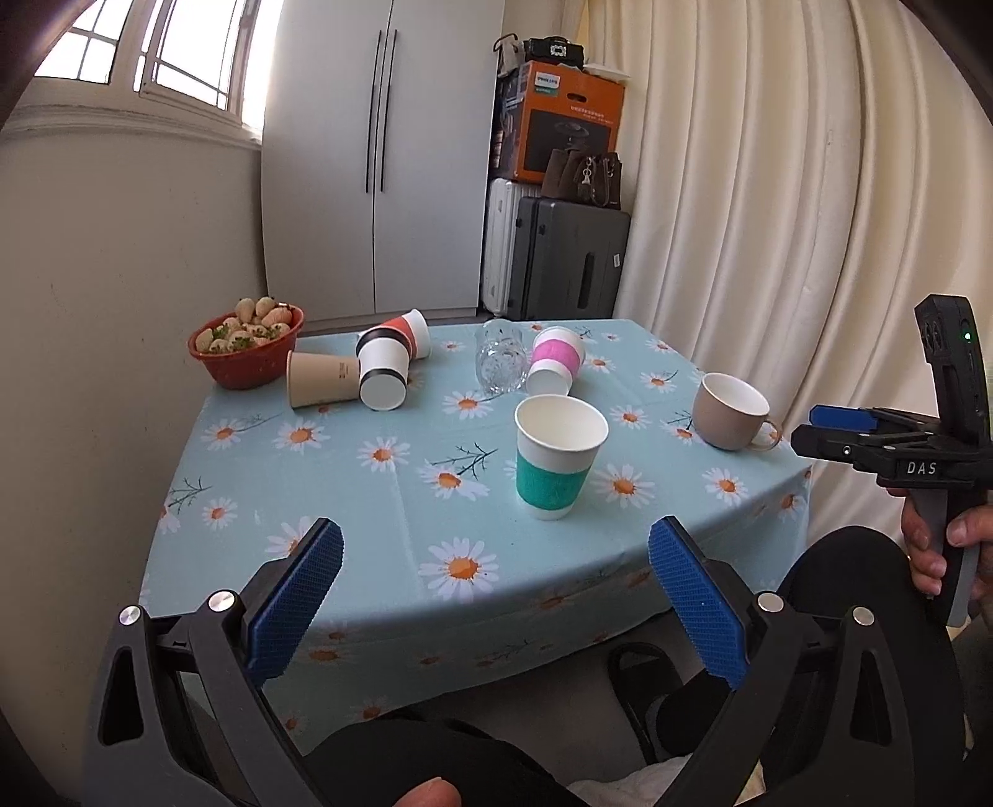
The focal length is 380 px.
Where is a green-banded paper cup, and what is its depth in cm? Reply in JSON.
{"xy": [563, 432], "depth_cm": 32.9}
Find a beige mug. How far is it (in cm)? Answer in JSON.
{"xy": [729, 407], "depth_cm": 39.6}
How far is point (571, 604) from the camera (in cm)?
32.1
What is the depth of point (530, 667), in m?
0.41
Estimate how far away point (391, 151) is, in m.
1.30
